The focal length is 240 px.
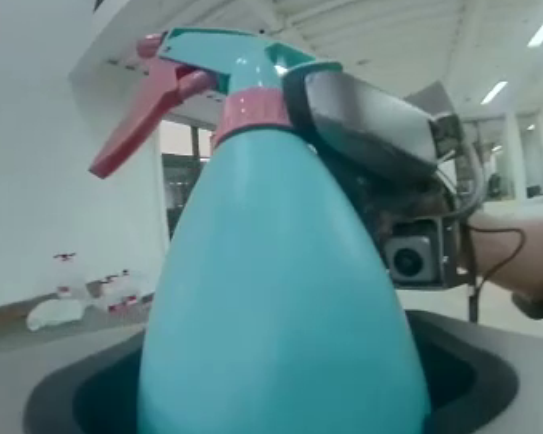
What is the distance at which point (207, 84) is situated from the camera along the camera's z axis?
12.2cm

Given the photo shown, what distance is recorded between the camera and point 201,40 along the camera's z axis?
12.4 centimetres

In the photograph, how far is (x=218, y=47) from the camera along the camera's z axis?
0.384 feet

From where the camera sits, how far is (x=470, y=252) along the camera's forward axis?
168 mm

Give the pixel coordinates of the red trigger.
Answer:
(136, 125)

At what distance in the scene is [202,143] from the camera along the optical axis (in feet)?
11.08
